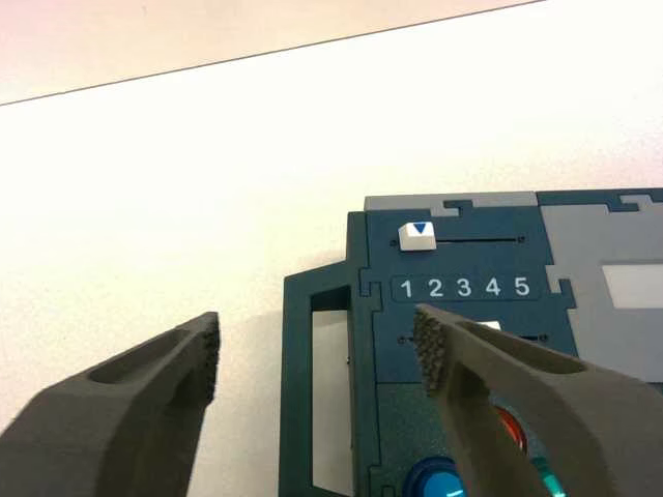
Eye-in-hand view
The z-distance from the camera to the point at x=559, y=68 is 17 inches.
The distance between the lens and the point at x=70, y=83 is 16 inches.
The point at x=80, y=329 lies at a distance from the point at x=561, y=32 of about 20 inches.
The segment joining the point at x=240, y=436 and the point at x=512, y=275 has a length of 8 inches.
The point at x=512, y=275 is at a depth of 10 inches.
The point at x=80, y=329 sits 12 inches from the camera.
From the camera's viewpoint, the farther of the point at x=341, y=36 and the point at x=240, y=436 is the point at x=341, y=36.
